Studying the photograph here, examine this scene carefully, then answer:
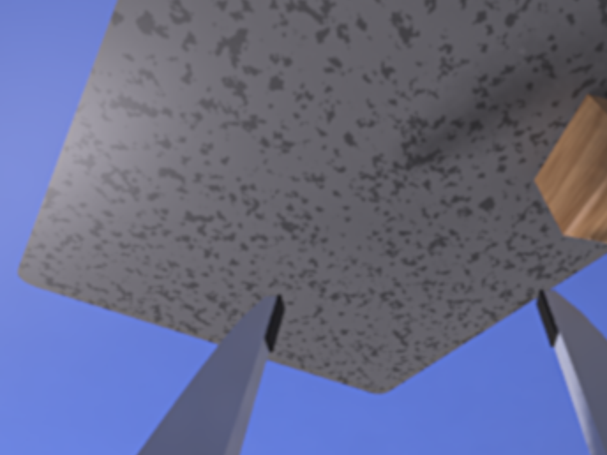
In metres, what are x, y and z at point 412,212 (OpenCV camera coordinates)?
(0.050, -0.006, 0.175)

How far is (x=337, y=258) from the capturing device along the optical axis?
201 millimetres

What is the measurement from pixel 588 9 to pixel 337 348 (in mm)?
217

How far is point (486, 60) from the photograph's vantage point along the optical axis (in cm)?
12.5

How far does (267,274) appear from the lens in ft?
0.704

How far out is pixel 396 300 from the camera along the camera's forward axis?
219 mm

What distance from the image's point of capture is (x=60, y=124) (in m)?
0.170

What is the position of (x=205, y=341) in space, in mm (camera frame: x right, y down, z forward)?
(-51, 67, 263)

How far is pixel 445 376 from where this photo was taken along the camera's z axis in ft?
0.892

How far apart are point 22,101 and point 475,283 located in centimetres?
20.2

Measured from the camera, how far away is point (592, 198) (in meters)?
0.115

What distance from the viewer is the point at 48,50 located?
0.151 meters

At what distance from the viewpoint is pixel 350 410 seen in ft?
1.034

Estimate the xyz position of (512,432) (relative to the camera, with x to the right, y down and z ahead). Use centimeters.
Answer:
(18.7, 18.4, 33.0)
